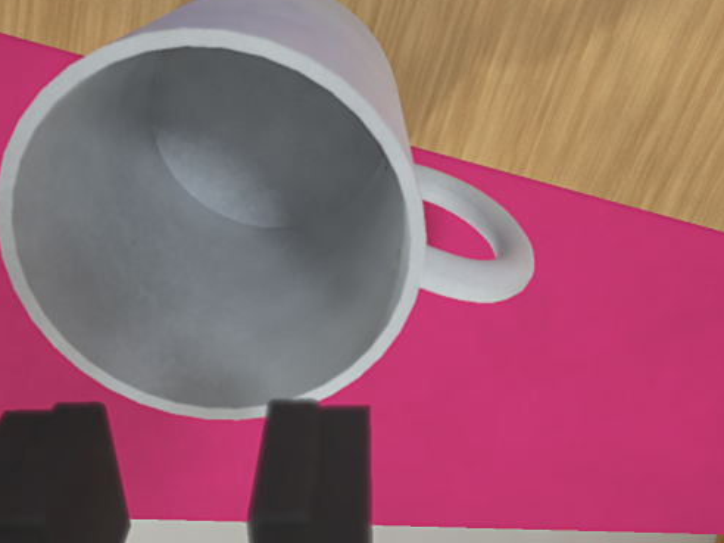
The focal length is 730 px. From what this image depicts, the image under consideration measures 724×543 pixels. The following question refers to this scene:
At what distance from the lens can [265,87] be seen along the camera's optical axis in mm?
234

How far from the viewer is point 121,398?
0.968ft

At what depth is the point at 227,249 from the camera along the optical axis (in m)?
0.234

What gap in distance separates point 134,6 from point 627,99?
16.2 centimetres

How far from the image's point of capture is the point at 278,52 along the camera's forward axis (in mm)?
129

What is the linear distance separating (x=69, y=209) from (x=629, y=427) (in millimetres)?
235

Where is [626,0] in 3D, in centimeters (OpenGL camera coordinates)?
(8.3, 8.5, -22.6)

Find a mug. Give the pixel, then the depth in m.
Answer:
(233,208), 0.253 m

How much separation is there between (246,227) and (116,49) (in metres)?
0.126

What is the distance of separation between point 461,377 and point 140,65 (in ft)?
0.546

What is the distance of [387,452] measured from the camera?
30.8 cm

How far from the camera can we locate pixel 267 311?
0.664 ft

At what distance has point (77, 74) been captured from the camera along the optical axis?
0.131m

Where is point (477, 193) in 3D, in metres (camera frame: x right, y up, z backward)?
(0.035, 0.023, -0.218)

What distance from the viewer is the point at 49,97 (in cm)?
13.3
